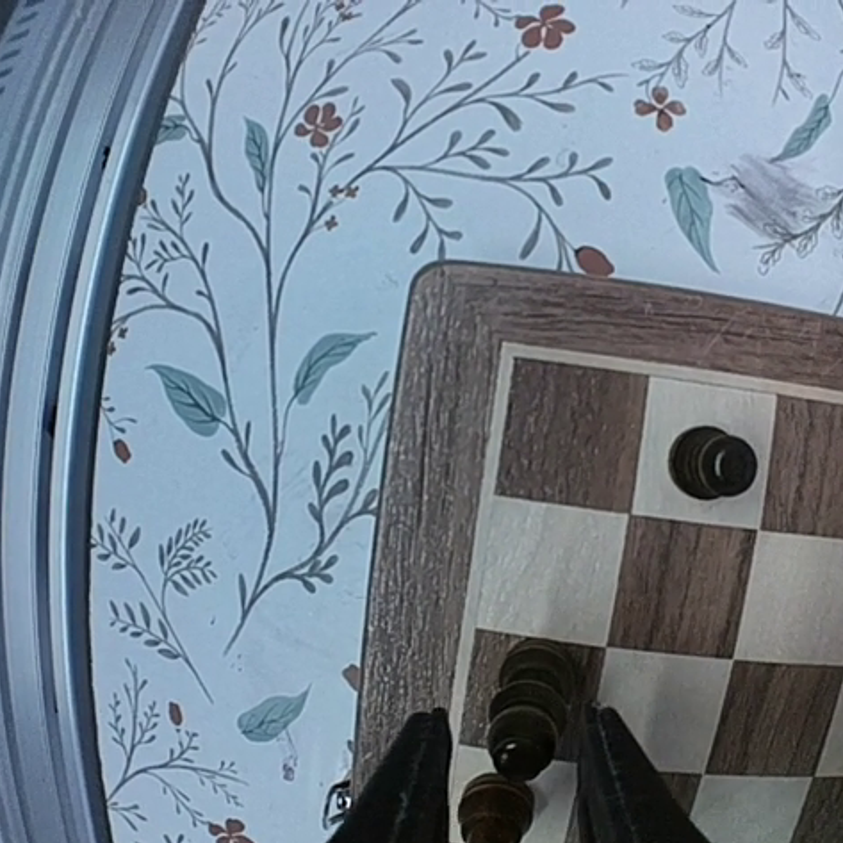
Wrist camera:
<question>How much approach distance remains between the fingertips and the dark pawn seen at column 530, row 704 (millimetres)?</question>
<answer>7 mm.</answer>
